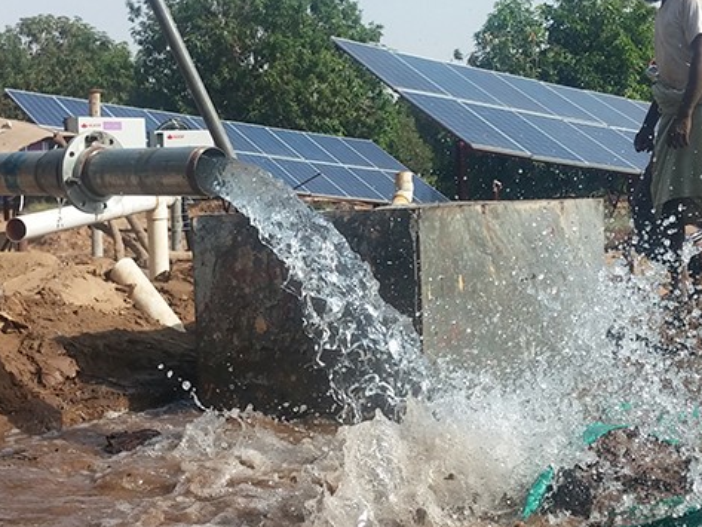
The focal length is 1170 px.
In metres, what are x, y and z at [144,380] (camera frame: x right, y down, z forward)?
(-1.08, 0.61, 6.09)

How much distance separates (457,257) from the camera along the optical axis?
534 centimetres

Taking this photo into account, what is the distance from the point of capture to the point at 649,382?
234 inches

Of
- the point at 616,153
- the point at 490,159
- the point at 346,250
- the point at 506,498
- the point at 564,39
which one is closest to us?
the point at 506,498

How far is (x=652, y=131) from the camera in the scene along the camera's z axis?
7878 millimetres

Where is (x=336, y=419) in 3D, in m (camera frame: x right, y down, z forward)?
(-0.07, 0.71, 5.35)

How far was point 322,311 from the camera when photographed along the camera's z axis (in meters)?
5.30

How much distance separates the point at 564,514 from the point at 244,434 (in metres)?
1.79

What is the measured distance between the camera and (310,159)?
15940 mm

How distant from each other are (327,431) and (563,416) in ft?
3.43

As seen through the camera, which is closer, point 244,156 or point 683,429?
point 683,429

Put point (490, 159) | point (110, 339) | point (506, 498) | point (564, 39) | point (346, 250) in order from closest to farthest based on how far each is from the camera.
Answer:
point (506, 498), point (346, 250), point (110, 339), point (490, 159), point (564, 39)

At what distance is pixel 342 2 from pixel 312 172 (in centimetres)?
1859

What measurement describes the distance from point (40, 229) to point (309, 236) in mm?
2635

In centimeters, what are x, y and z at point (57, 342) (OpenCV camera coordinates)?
(-154, 41, 610)

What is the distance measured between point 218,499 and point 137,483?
16.9 inches

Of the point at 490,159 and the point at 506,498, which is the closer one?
the point at 506,498

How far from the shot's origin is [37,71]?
39.2 meters

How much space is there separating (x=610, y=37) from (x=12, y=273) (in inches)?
788

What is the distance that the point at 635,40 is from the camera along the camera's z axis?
84.5 ft

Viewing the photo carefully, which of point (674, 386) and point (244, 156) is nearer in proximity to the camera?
point (674, 386)

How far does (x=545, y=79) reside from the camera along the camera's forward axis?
2645 centimetres

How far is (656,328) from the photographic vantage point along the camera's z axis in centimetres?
662
